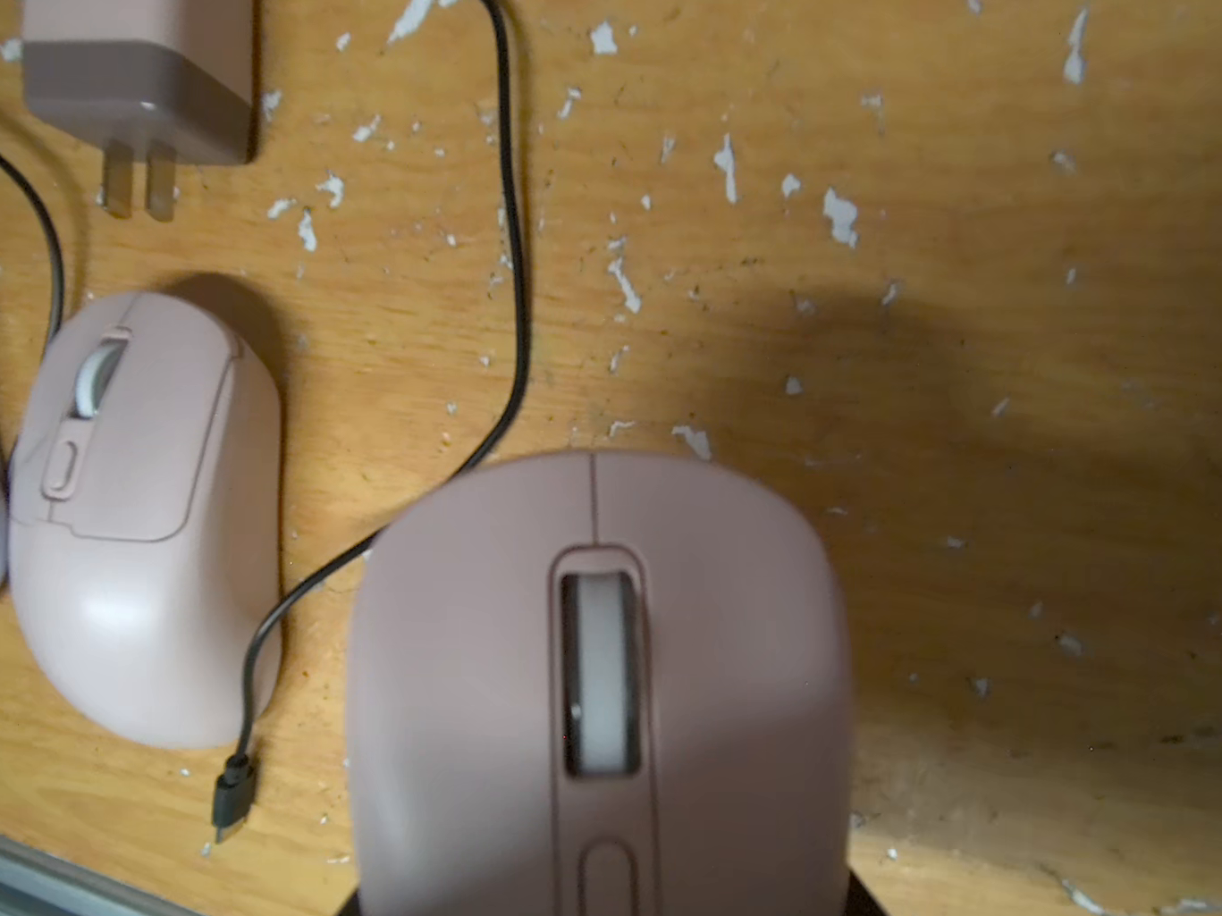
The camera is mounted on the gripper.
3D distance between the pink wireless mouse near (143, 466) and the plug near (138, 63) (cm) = 7.8
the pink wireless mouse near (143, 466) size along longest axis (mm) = 100
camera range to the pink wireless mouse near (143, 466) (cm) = 13.0
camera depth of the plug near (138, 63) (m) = 0.125
